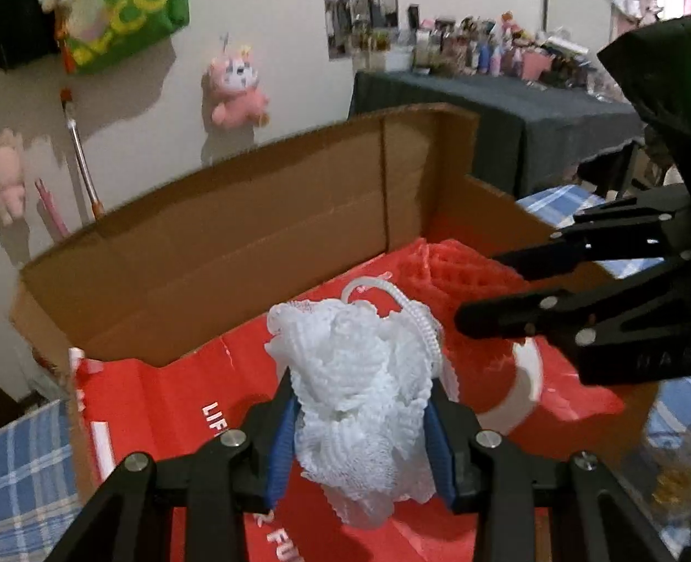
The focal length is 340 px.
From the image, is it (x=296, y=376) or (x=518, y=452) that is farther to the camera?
(x=296, y=376)

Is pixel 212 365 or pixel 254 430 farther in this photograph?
pixel 212 365

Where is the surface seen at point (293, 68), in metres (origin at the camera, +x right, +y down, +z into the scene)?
(-0.170, -0.676, 0.912)

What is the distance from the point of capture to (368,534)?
0.151 m

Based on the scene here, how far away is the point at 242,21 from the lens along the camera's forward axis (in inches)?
29.02

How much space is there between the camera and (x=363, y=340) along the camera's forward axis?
0.110 metres

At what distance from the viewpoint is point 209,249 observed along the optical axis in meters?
0.221

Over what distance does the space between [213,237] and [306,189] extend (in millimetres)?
75

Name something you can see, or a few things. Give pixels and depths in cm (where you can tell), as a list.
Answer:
- white mesh bath pouf [353,365]
- box [249,239]: 23.5 cm
- pink plush toy [238,90]: 78.9 cm
- red net [455,260]
- dark table [497,117]: 63.9 cm

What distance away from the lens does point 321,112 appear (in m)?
1.059

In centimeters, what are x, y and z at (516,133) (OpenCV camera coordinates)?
(36.6, -32.3, 61.4)

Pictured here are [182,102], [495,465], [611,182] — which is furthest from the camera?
[611,182]

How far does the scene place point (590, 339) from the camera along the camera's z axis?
80 mm

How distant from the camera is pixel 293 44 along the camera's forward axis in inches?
33.80

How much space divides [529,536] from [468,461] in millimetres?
29

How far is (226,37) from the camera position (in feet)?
2.449

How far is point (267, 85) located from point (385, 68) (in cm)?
39.2

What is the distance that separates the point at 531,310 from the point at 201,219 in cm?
19.6
